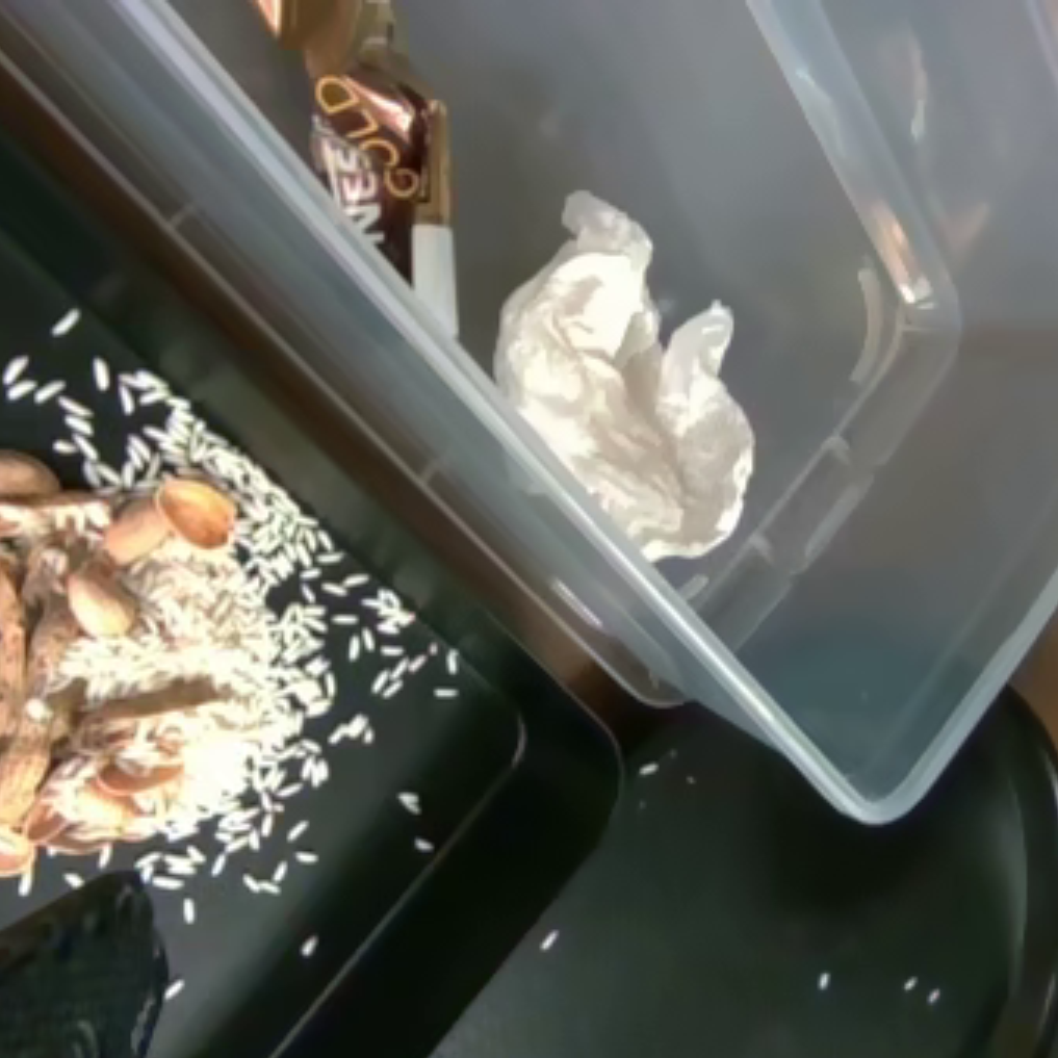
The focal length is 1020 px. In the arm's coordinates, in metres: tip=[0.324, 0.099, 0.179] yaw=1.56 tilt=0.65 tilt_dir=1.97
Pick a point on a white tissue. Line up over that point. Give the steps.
White tissue: pixel (619, 369)
Going straight down, the gripper lands at: (219, 569)
Error right in the picture ≈ 0.089 m
Error up in the picture ≈ 0.047 m
Picture right, in the arm's axes = (cos(yaw), sin(yaw)) = (cos(1.56), sin(1.56)) = (0.011, 1.000)
Picture up, in the arm's axes = (-sin(yaw), cos(yaw)) = (-1.000, 0.011)
Move = error right × picture right + error up × picture up = 0.089 × (0.011, 1.000) + 0.047 × (-1.000, 0.011) = (-0.046, 0.090) m
Goal = tip + move = (0.324, 0.099) + (-0.046, 0.090) = (0.278, 0.189) m
Distance to move = √((-0.046)² + 0.090²) = 0.101 m
Lined up to begin with (within 0.02 m)? 0.101 ≥ 0.02, so no
